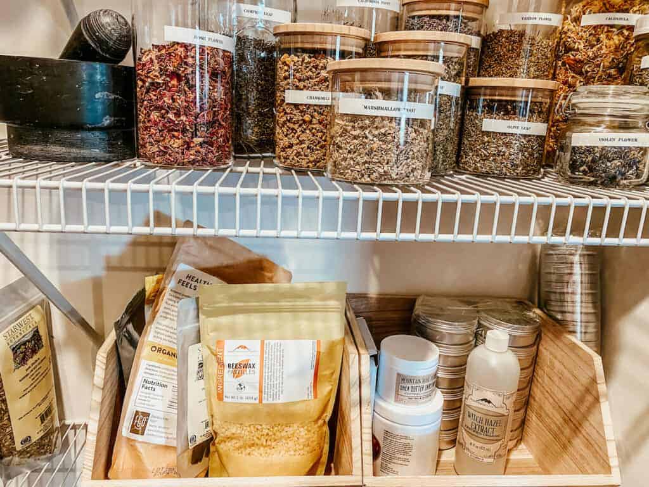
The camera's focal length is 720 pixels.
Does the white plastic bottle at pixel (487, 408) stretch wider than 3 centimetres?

yep

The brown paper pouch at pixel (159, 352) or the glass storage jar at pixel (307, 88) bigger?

the brown paper pouch

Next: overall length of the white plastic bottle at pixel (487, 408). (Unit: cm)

18.2 centimetres

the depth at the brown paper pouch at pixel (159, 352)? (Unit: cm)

86.2 centimetres

